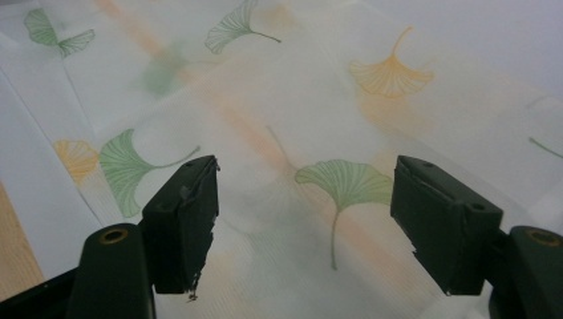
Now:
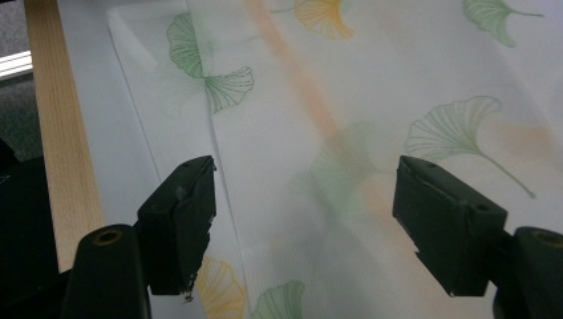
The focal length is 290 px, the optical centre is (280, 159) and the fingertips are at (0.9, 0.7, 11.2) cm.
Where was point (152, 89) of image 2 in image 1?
[19, 65]
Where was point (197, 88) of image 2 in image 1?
[53, 50]
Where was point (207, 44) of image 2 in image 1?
[60, 24]
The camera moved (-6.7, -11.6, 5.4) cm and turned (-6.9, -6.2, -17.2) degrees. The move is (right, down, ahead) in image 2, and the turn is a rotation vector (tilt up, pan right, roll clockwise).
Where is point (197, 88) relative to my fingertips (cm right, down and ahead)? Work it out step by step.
Match in image 1: (53, 50)
Lens distortion: small
Corrected for the turn = (53, 50) rotated by (6.9, 6.2, 17.2) degrees = (133, -41)
Disparity in y = -41 − 88 = -129 px
Pixels from centre = -41 − 159 = -200 px
Depth = (focal length × move down − pixels from centre × move ahead) / disparity = (290 × (-11.6) − (-200) × 5.4) / (-129) = (-3364 − (-1080)) / (-129) = -2284 / (-129) = 17.7 cm
Right of the camera = (x − centre x) × depth / focal length = (197 − 280) × 17.7 / 290 = -5.1 cm
Down from the camera = (y − centre y) × depth / focal length = (88 − 159) × 17.7 / 290 = -4.3 cm
From the fingertips = (right, down, depth) − fingertips = (-5.1, -4.3, 17.7) − (0.9, 0.7, 11.2) = (-6.0, -5.0, 6.5) cm
Between the fingers? no
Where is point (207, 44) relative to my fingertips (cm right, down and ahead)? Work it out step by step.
Match in image 1: (60, 24)
Lens distortion: small
Corrected for the turn = (60, 24) rotated by (6.9, 6.2, 17.2) degrees = (145, -67)
Disparity in y = -67 − 44 = -111 px
Pixels from centre = -67 − 159 = -226 px
Depth = (focal length × move down − pixels from centre × move ahead) / disparity = (290 × (-11.6) − (-226) × 5.4) / (-111) = (-3364 − (-1220.4)) / (-111) = -2143.6 / (-111) = 19.3 cm
Right of the camera = (x − centre x) × depth / focal length = (207 − 280) × 19.3 / 290 = -4.9 cm
Down from the camera = (y − centre y) × depth / focal length = (44 − 159) × 19.3 / 290 = -7.7 cm
From the fingertips = (right, down, depth) − fingertips = (-4.9, -7.7, 19.3) − (0.9, 0.7, 11.2) = (-5.8, -8.4, 8.1) cm
Between the fingers? no
